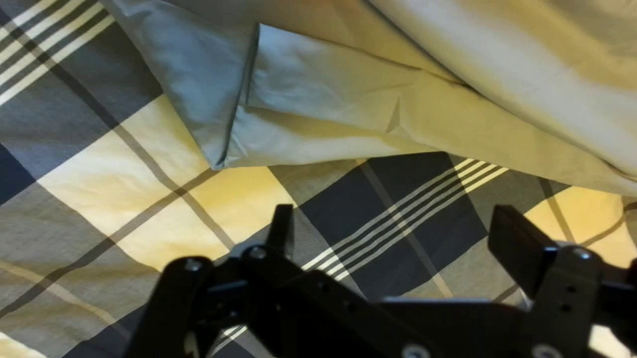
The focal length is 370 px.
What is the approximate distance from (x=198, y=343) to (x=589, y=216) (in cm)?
47.7

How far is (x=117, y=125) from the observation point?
1.018ft

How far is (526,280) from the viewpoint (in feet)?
0.433

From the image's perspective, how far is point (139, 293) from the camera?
1.230ft

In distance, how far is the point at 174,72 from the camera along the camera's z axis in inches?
11.48

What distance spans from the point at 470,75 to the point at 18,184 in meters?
0.396

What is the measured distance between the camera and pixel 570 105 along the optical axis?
1.114ft

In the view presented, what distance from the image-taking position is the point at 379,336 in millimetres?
73

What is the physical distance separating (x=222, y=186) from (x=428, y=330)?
288 mm

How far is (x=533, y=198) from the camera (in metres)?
0.405

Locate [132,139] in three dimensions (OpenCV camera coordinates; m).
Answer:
(-0.163, -0.035, 0.316)

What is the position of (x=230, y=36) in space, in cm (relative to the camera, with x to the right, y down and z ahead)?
(-7.2, -11.5, 29.2)

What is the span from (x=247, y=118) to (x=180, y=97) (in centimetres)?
5.5

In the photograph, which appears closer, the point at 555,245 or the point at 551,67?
the point at 555,245

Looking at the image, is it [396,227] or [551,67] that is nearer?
[551,67]

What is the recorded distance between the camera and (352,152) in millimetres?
340

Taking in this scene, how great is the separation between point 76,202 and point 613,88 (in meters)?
0.498

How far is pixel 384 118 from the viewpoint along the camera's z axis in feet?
1.104

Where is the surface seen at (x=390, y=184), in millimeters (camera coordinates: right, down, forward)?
(71, 4, 372)

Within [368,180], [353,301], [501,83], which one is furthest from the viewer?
[368,180]

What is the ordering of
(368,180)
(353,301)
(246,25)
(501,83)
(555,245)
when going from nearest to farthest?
1. (353,301)
2. (555,245)
3. (246,25)
4. (501,83)
5. (368,180)

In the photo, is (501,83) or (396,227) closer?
(501,83)

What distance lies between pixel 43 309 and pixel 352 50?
380 mm
